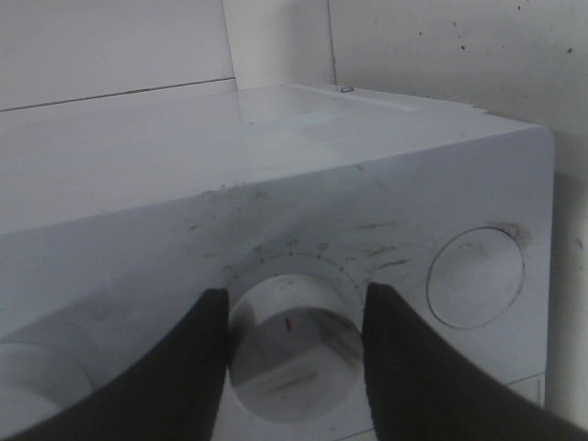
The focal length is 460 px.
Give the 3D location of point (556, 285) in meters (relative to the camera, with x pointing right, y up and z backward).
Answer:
(0.102, -0.032, -0.181)

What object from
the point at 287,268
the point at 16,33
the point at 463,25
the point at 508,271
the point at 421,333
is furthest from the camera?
the point at 16,33

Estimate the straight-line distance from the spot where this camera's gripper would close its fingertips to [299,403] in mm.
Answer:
23

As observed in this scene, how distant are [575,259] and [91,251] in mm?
162

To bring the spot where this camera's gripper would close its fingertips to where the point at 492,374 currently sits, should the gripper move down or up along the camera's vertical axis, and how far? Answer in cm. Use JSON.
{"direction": "down", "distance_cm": 2.9}

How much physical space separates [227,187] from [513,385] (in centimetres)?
12.8

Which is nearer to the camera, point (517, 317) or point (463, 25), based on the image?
point (517, 317)

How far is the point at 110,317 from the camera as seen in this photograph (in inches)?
4.79

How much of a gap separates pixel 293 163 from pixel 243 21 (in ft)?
2.140

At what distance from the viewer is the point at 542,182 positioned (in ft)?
0.480

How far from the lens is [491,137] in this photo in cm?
13.8

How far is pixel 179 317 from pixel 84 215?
0.037m

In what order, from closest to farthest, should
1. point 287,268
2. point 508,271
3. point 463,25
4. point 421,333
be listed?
point 421,333
point 287,268
point 508,271
point 463,25

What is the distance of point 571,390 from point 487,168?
110 mm

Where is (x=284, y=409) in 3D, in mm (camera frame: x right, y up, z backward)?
(-3, -55, -123)

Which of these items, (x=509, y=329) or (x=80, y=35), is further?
(x=80, y=35)

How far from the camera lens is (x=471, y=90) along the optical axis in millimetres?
208

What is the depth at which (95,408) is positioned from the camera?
2.64 inches

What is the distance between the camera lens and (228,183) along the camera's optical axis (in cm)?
12.3

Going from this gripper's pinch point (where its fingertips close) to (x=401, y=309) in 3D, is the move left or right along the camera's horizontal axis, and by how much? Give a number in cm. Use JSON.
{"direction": "right", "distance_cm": 2.4}

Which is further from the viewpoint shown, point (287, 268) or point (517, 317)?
point (517, 317)

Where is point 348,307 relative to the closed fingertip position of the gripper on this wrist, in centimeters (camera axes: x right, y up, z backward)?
(1.6, 0.0, -1.8)

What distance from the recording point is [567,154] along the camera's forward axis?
163mm

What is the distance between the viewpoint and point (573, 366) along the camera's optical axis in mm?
180

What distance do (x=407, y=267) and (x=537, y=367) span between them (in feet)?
0.235

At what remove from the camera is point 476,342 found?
0.514 feet

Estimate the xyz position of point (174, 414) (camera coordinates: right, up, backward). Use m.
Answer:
(-0.018, -0.031, -0.068)
